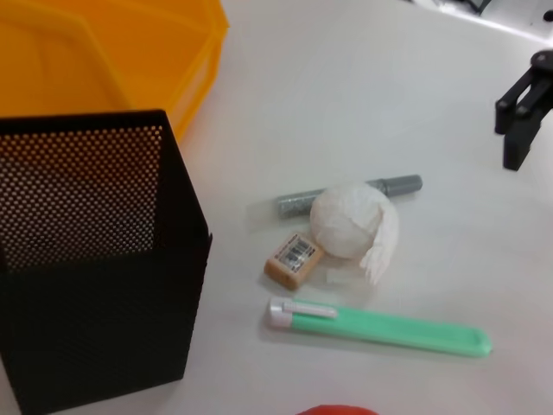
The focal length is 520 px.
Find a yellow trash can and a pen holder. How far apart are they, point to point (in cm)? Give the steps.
Yellow trash can: at (98, 55), depth: about 24.2 cm
Pen holder: at (106, 238), depth: about 25.6 cm
Gap across the image: about 8.4 cm
Depth gap = 25.6 - 24.2 = 1.4 cm
Total distance = sqrt(gap across the image^2 + depth gap^2) = sqrt(8.4^2 + 1.4^2) = 8.5 cm
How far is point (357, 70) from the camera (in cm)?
47.5
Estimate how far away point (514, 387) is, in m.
0.287
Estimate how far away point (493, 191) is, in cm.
39.8
